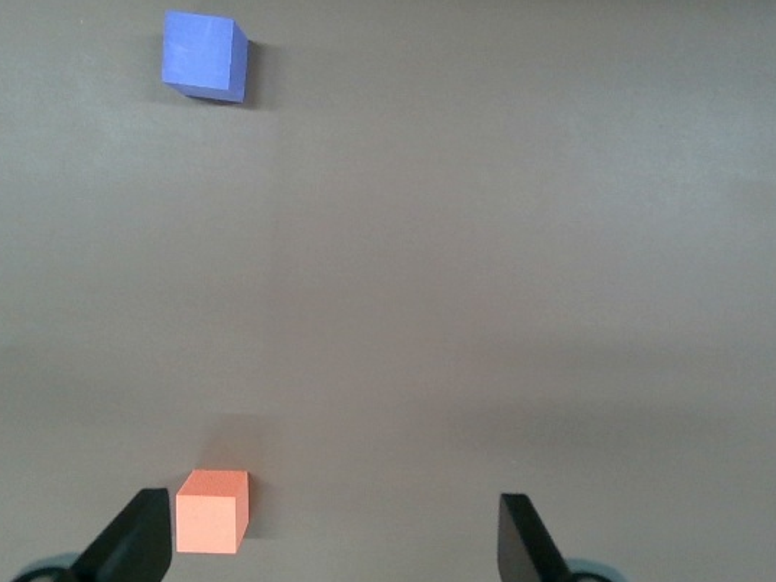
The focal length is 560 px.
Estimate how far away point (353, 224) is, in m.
0.57
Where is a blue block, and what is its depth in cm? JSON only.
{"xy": [204, 65], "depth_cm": 48.6}
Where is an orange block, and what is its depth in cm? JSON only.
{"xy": [210, 522], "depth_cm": 56.0}
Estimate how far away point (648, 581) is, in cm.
64.5
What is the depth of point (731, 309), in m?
0.59
